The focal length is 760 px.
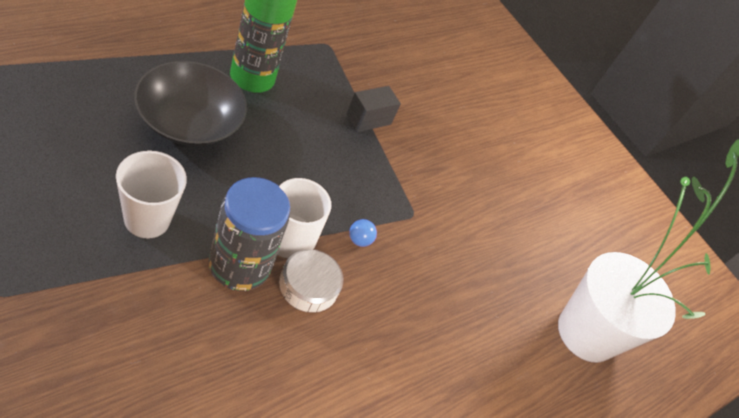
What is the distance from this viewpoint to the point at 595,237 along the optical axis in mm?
1289

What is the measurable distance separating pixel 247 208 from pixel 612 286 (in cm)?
52.4

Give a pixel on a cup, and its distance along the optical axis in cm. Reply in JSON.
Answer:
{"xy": [149, 186], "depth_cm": 104.4}

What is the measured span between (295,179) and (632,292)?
49.9 centimetres

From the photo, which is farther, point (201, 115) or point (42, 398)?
point (201, 115)

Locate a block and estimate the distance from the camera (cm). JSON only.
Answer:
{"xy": [373, 108], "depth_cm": 123.5}

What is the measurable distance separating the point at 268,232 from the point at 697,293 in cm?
77.6

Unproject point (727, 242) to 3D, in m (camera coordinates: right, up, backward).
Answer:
(1.176, -0.110, -2.484)

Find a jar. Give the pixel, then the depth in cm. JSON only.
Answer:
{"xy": [248, 233], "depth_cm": 92.4}

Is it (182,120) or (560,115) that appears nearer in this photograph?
(182,120)

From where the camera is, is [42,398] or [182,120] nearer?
[42,398]

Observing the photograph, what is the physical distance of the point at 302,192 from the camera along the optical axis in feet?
3.546

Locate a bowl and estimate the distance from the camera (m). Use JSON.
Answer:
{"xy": [190, 103], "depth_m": 1.193}

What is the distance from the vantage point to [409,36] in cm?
145.7

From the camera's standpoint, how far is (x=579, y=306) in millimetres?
1082

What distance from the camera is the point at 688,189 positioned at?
2.583 metres

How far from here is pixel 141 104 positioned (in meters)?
1.127

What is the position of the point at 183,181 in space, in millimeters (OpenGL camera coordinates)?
(-244, 36, -991)

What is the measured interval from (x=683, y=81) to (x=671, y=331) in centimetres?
143.2

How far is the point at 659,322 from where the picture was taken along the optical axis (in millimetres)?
1053

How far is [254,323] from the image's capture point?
100.9cm
